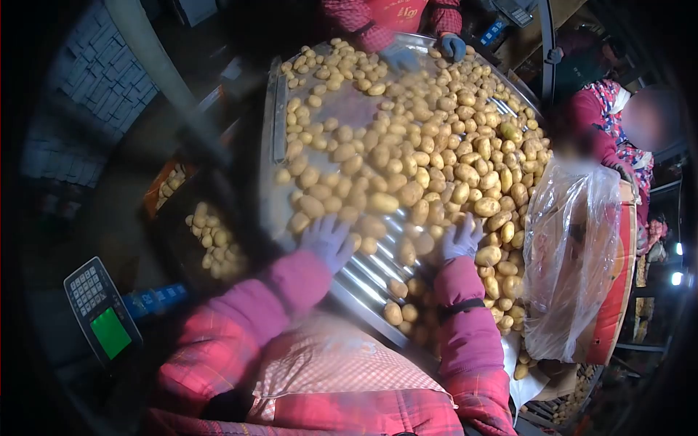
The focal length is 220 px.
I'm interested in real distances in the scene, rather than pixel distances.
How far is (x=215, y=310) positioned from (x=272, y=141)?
385mm

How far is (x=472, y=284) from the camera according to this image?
35.7 centimetres

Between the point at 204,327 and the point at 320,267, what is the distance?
230mm

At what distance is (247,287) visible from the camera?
311 mm

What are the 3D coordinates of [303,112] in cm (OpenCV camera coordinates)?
(-13.5, -26.5, 51.3)

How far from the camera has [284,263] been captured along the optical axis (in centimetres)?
35.9

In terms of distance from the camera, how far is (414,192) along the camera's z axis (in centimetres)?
48.7

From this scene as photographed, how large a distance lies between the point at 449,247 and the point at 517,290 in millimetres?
195

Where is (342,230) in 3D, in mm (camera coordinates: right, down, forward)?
(-30, 27, 437)

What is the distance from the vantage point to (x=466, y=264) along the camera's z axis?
385 mm

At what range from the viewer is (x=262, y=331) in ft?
0.942

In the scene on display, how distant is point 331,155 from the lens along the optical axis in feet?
1.693

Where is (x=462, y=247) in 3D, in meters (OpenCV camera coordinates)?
(0.218, 0.063, 0.423)

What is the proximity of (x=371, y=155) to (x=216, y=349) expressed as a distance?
48.6 centimetres

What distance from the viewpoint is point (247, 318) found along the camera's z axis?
0.276 metres

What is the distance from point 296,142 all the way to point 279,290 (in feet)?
1.102

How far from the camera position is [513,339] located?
0.444 m
